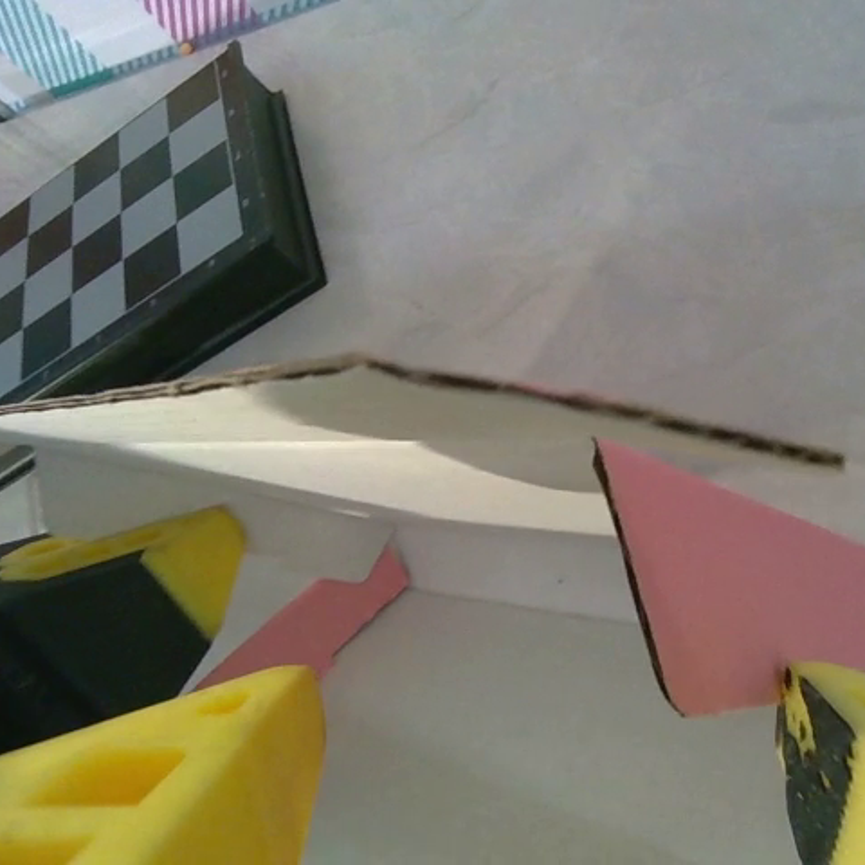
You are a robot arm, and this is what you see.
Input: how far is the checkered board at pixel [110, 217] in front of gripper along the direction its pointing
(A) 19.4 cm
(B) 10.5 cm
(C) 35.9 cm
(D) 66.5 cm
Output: (C)
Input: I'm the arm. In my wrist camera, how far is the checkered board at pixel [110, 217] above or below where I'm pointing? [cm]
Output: 0.5 cm up.
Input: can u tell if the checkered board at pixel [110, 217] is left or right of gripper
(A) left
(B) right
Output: (A)
